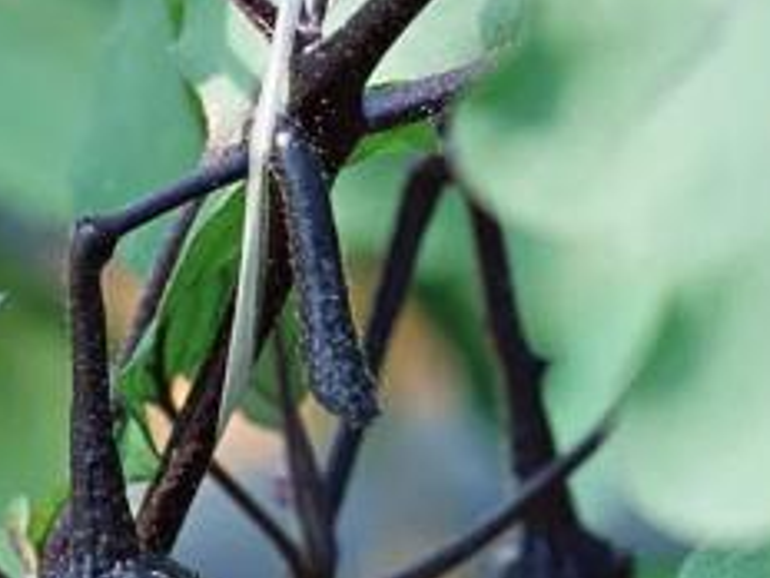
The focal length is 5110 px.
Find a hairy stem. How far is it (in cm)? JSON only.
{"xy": [516, 370], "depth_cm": 99.0}
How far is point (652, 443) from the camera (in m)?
0.692
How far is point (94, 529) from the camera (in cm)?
79.4
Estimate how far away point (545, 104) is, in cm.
70.1
